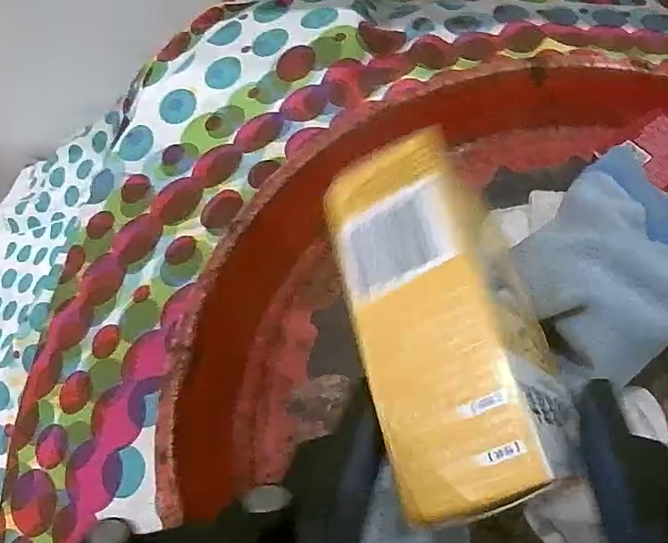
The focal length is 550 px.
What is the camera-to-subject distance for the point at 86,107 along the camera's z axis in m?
0.566

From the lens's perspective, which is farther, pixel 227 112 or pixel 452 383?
pixel 227 112

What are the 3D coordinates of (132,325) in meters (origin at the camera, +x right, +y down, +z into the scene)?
(-0.103, 0.027, 0.265)

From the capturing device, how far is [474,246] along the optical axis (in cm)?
11.1

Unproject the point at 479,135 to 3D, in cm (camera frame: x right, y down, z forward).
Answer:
(7.2, -7.0, 26.7)

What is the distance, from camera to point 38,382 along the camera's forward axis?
26.2 cm

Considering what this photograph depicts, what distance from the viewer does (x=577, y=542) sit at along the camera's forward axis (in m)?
0.139

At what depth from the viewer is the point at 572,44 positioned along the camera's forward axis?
298 mm

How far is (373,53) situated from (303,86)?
50 mm

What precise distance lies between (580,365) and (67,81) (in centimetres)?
59.3

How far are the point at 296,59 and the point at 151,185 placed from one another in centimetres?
11.7

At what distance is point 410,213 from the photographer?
119 millimetres

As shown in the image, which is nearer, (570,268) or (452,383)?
(452,383)

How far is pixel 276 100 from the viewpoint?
0.325m

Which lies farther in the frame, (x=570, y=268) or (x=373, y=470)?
(x=570, y=268)

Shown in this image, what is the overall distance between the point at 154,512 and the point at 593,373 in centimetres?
18.1

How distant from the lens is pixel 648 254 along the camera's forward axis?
14.3 centimetres
